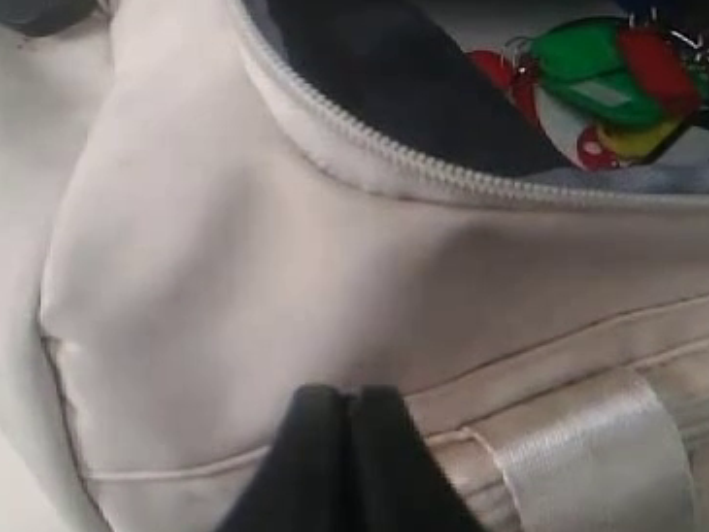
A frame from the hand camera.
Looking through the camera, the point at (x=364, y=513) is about 8.9 centimeters away.
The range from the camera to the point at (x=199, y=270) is 16.1 centimeters.
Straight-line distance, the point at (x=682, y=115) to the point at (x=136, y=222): 23.5 centimeters.
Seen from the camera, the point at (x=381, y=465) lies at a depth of 9.6 centimeters.
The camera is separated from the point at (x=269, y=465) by 9.6 centimeters.
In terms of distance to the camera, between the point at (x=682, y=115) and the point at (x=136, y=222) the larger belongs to the point at (x=682, y=115).
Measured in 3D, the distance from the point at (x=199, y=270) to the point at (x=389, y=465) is 7.4 centimeters.
